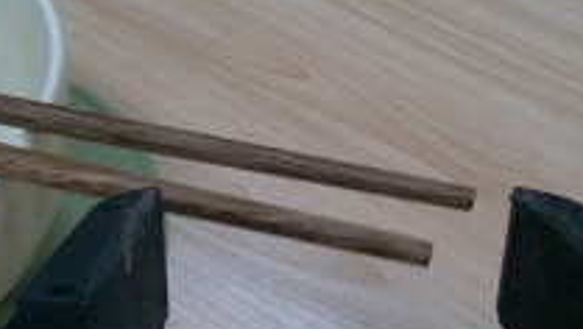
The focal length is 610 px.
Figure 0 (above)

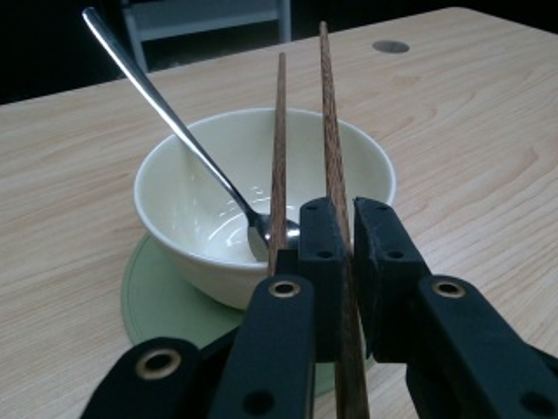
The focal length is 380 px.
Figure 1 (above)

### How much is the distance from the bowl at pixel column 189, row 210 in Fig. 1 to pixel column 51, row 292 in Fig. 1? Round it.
approx. 9 cm

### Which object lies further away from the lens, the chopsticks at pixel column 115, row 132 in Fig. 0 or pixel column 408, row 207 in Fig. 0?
pixel column 408, row 207 in Fig. 0

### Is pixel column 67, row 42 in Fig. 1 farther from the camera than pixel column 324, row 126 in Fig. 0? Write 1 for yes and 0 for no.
1

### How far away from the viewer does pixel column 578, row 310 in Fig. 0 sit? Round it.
approx. 8 cm

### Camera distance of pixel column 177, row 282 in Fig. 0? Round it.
approx. 18 cm

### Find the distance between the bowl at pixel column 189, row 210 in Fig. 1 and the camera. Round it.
approx. 22 cm

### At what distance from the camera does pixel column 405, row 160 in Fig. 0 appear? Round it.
approx. 22 cm

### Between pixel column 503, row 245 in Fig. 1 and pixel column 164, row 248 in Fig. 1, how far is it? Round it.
approx. 21 cm

